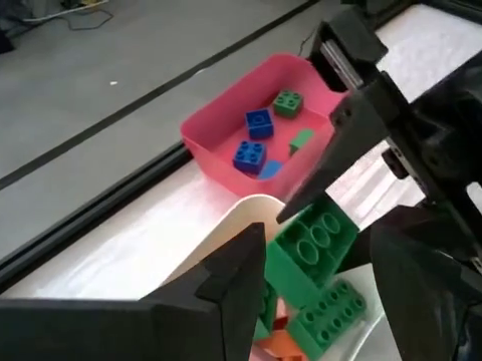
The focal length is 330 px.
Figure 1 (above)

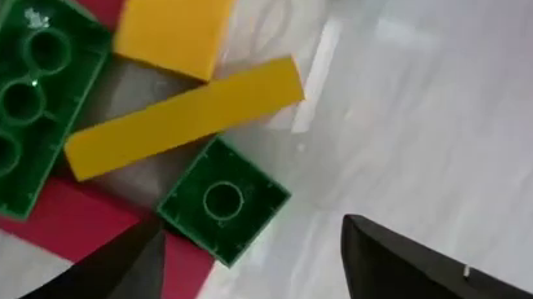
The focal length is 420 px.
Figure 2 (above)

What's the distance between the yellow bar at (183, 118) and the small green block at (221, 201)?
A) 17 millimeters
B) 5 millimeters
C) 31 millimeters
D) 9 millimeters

C) 31 millimeters

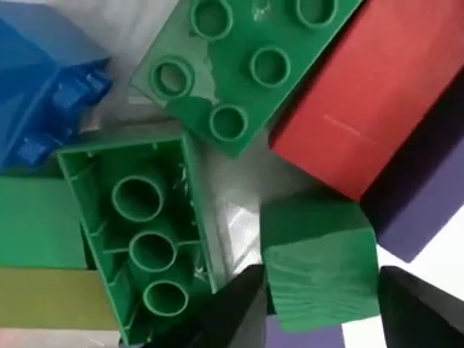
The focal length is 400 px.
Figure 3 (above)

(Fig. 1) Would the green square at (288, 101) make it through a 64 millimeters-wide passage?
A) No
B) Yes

B) Yes

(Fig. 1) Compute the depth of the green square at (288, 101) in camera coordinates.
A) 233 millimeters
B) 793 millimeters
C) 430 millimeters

C) 430 millimeters

